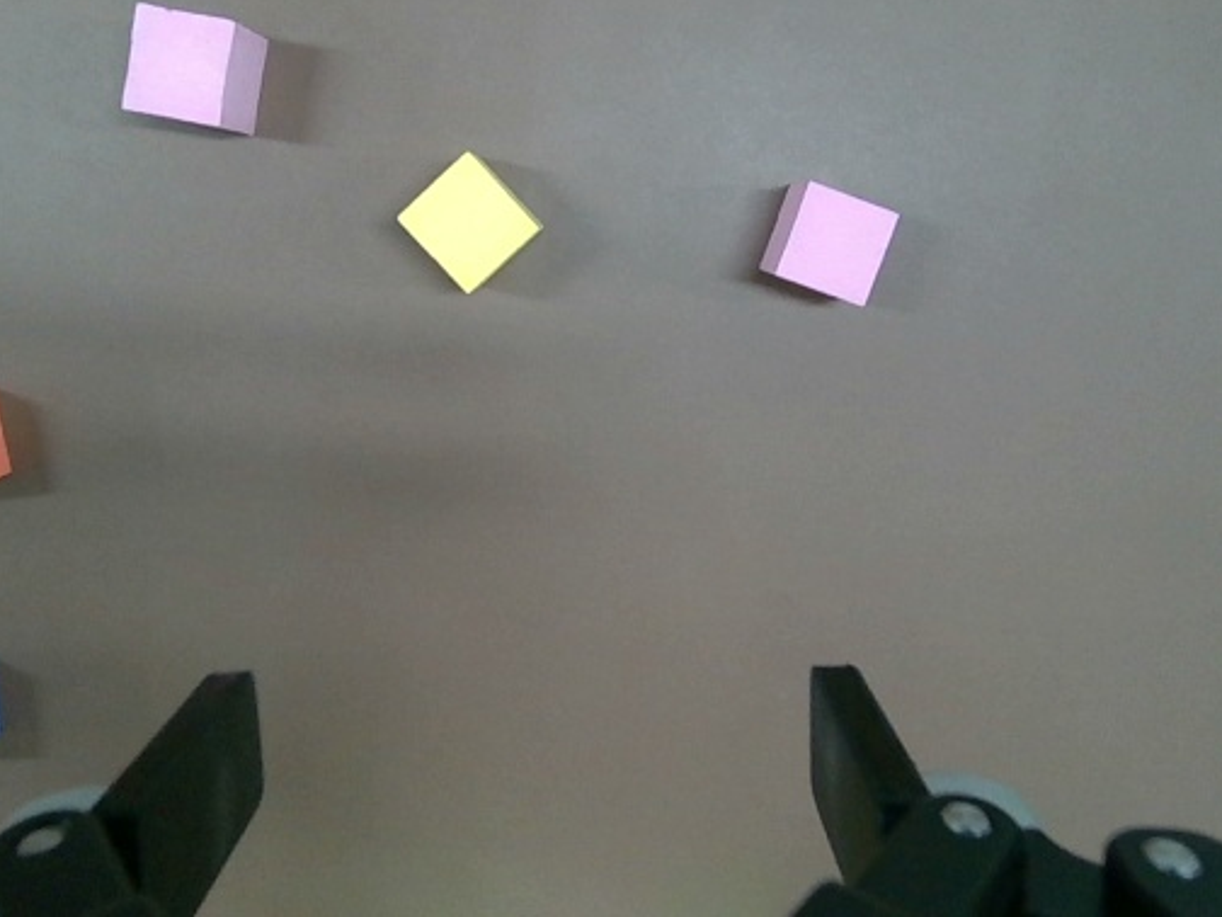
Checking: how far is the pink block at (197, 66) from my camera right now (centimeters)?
55.5 centimeters or so.

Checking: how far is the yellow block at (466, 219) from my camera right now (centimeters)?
56.6 centimeters or so.

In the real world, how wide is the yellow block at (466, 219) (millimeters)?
I'd put it at 64 millimeters.

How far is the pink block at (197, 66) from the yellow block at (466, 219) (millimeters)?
Roughly 183 millimeters in a straight line.

